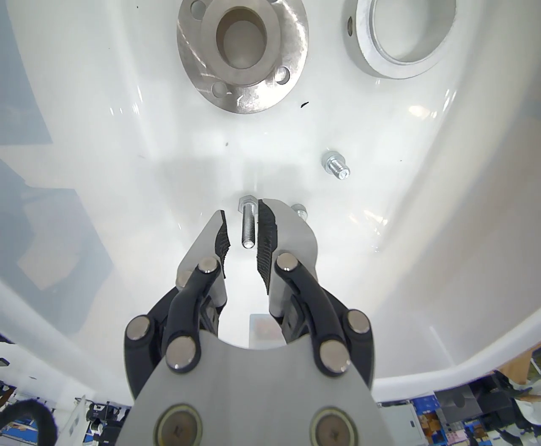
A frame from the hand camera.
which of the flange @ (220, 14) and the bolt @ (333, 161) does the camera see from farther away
The bolt
